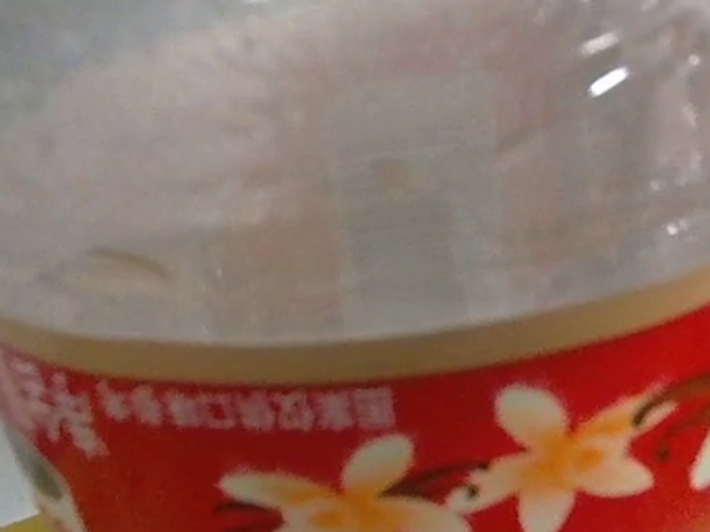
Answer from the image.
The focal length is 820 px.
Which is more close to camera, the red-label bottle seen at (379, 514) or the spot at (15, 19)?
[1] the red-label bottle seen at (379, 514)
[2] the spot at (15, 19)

1

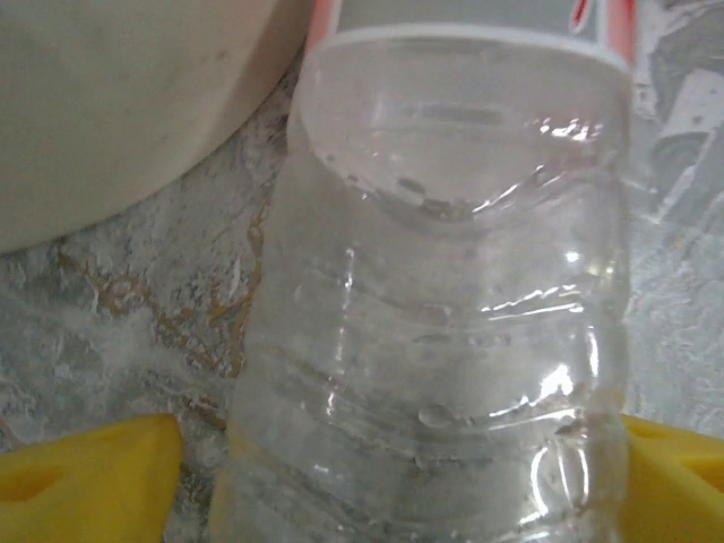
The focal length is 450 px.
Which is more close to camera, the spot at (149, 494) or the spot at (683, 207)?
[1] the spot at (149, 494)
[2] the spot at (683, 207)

1

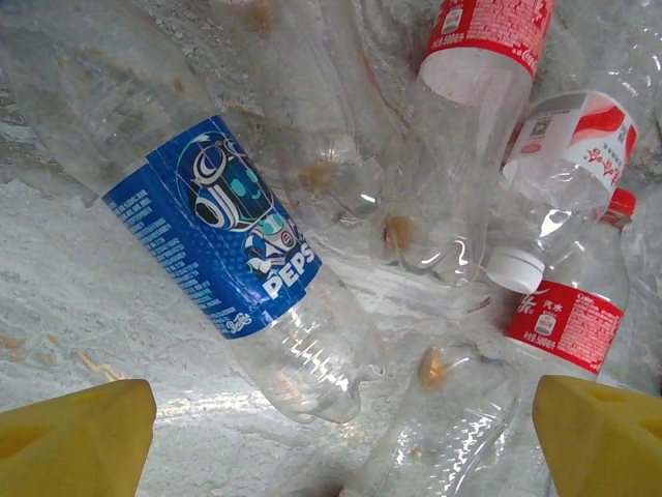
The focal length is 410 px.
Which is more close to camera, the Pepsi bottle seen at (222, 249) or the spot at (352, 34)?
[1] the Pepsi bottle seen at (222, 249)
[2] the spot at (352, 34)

1

